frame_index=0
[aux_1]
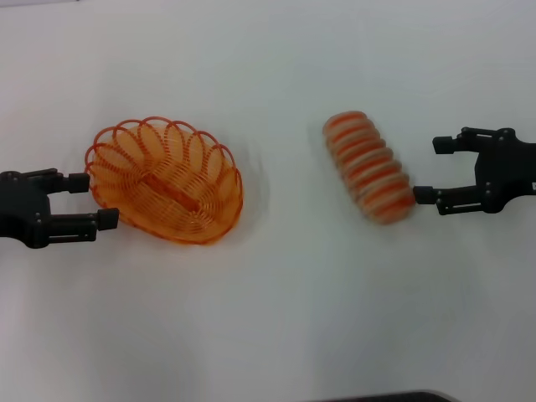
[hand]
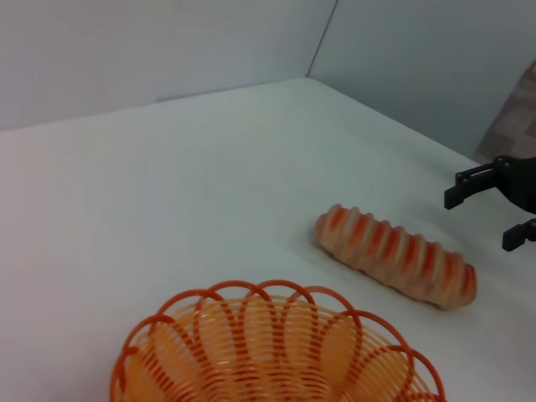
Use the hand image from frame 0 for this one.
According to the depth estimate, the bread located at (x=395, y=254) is 43.3 cm from the camera.
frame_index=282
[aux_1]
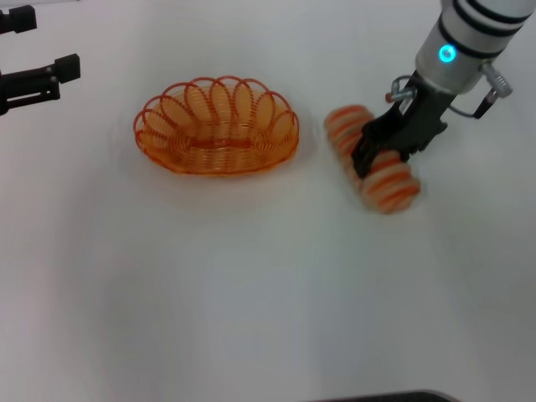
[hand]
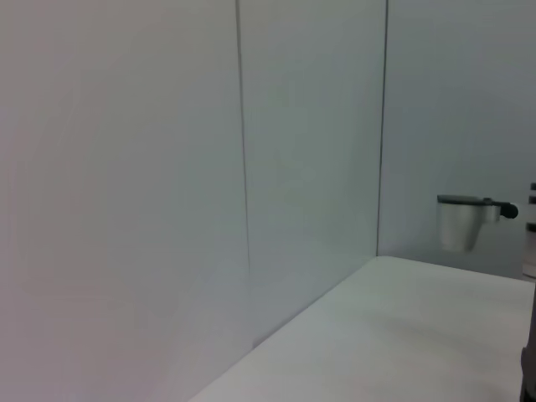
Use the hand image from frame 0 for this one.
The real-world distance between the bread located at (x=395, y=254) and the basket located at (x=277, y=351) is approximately 15.8 cm.
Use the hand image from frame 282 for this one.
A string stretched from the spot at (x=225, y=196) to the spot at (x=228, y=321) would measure 14.8 cm.
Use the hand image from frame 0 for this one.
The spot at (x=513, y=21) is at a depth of 78.5 cm.
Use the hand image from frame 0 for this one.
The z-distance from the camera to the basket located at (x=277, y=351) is 32.5 cm.
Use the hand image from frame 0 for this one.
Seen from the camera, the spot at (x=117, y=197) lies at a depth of 43.6 cm.
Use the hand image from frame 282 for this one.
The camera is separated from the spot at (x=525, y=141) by 82.9 cm.
